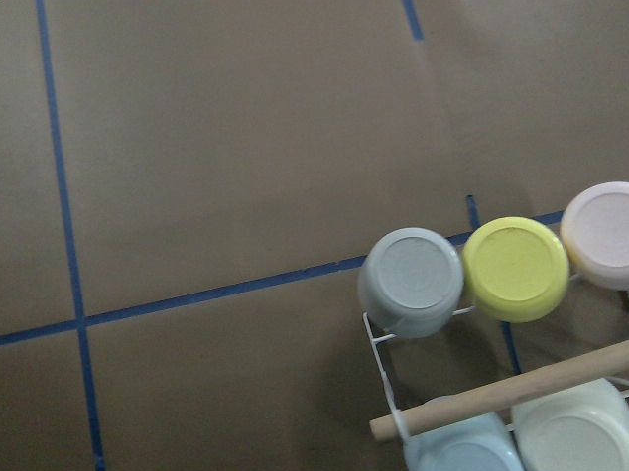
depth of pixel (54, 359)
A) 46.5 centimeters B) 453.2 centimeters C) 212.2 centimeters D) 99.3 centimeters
A)
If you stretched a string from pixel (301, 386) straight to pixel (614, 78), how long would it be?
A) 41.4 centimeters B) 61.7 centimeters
A)
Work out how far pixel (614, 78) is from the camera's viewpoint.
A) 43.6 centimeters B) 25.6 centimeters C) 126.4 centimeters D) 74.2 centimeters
A)
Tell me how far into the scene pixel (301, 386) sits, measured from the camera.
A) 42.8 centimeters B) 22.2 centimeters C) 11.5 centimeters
A)
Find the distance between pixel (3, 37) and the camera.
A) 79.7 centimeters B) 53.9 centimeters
B)
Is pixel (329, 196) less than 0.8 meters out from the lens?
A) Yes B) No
A)
